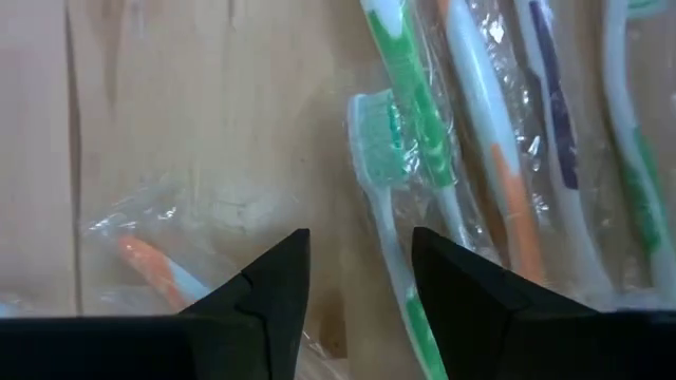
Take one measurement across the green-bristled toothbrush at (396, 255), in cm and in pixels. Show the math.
Actual size: about 8.1 cm
Opposite edges: (368, 95), (414, 351)
Size in pixels = sqrt((414 - 368)^2 + (351 - 95)^2) = 260 px
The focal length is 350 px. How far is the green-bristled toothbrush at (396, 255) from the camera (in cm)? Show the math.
Distance from the camera = focal length * actual size / size in pixels = 350 * 8.1 / 260 = 10.9 cm
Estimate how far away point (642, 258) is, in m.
0.108
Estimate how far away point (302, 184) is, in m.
0.113
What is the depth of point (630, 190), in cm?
11.0
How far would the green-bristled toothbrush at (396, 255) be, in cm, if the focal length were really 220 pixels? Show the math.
Distance from the camera = focal length * actual size / size in pixels = 220 * 8.1 / 260 = 6.9 cm
